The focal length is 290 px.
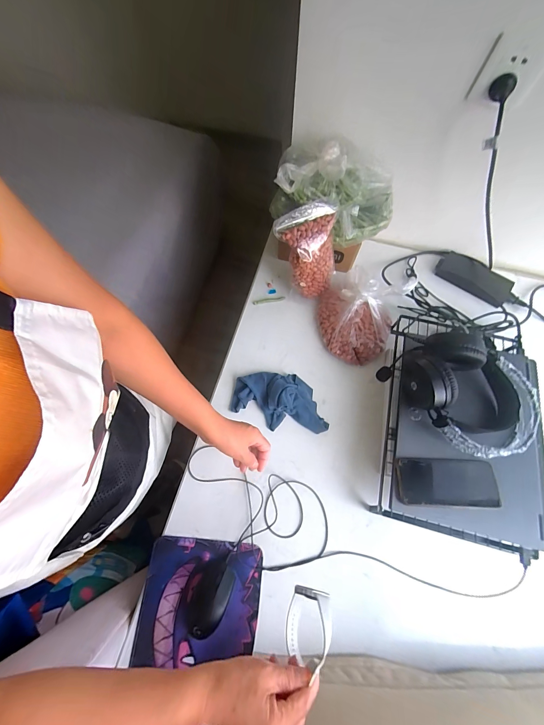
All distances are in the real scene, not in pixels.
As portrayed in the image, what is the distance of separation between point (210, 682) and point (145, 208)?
4.886ft

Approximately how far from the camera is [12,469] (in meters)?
0.220

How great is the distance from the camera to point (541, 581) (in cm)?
61.4

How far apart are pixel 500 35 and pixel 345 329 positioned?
0.514 metres

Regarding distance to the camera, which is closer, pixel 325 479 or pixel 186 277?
pixel 325 479

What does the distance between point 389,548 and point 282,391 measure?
0.358 meters

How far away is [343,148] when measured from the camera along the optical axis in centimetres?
58.7

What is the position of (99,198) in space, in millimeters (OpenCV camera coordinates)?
(-729, -697, 1217)

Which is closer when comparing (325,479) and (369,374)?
(325,479)

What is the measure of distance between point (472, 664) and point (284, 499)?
16.15 inches

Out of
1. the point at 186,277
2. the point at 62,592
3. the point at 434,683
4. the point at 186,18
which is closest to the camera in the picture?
the point at 434,683

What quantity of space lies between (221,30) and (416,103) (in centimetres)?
44.1

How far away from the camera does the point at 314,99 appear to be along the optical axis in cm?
67.6

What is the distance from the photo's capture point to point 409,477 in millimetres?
503

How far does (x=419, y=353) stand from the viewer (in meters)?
0.586

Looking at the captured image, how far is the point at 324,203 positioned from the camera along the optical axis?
0.618m

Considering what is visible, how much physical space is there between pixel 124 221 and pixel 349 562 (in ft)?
4.856

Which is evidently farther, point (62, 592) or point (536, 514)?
point (62, 592)

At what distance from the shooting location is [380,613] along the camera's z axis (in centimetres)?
52.2

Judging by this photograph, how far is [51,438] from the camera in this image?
193 millimetres

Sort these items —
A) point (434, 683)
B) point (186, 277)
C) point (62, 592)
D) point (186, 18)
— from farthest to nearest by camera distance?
point (186, 277) → point (186, 18) → point (62, 592) → point (434, 683)

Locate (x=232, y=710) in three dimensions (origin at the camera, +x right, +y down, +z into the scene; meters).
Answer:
(-0.039, 0.348, 0.290)

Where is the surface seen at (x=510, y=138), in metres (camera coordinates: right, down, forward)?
(0.496, -0.465, 0.601)
